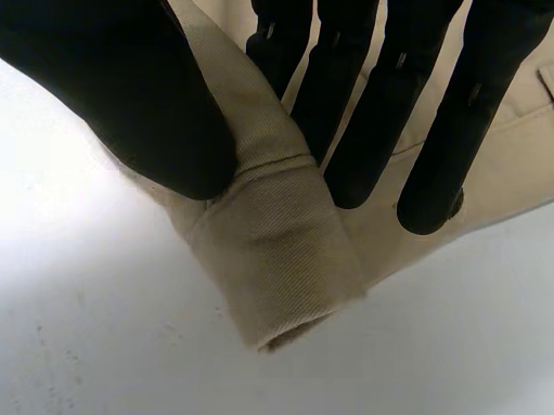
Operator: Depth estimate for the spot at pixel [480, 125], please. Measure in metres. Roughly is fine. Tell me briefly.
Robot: Around 0.12m.
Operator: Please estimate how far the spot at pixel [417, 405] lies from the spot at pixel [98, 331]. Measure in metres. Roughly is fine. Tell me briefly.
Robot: Approximately 0.13m.
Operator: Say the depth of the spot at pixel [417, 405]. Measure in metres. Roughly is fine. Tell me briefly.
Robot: About 0.16m.
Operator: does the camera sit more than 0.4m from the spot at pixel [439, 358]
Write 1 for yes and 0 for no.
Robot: 0
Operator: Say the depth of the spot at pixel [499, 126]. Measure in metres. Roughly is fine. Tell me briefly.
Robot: I'd estimate 0.18m.
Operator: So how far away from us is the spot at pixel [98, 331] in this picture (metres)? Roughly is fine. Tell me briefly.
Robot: The camera is 0.16m from the spot at pixel [98, 331].
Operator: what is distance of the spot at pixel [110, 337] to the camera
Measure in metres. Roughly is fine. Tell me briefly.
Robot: About 0.16m.
